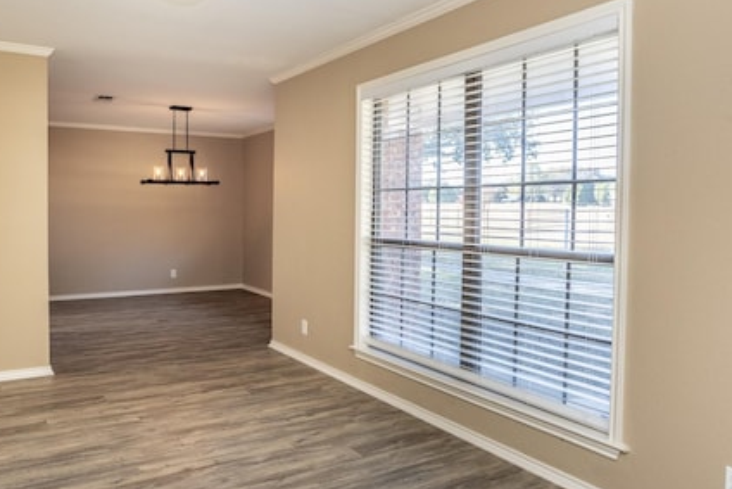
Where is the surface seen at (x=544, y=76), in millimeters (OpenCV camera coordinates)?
(882, -843, 2875)

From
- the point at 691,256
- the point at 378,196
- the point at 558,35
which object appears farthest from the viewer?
the point at 378,196

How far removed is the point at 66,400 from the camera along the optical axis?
3.73 metres

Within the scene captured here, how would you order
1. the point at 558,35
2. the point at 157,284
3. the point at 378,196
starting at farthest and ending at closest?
the point at 157,284 → the point at 378,196 → the point at 558,35

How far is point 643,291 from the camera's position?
8.18 ft

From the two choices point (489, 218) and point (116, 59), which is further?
point (116, 59)

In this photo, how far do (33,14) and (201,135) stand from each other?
18.1 ft

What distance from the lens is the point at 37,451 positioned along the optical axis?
2.93m

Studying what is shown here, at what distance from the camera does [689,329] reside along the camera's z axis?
7.77 ft

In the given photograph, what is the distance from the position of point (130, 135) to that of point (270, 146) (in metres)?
2.15

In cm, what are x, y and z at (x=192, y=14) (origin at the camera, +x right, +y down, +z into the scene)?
(-110, -145, 336)

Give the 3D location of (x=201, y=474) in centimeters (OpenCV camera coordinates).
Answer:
(-85, 117, 280)

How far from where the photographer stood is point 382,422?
360 centimetres

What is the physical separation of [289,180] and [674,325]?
3.41m

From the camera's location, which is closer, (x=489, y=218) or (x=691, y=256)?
(x=691, y=256)

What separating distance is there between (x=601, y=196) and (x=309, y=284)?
2691mm

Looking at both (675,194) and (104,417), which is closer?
(675,194)

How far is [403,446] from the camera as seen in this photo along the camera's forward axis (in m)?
3.25

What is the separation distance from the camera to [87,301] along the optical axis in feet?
24.9

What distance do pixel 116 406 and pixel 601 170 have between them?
3266mm

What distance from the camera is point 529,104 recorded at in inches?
116

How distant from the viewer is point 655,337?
2466mm

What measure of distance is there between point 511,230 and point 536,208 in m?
0.19
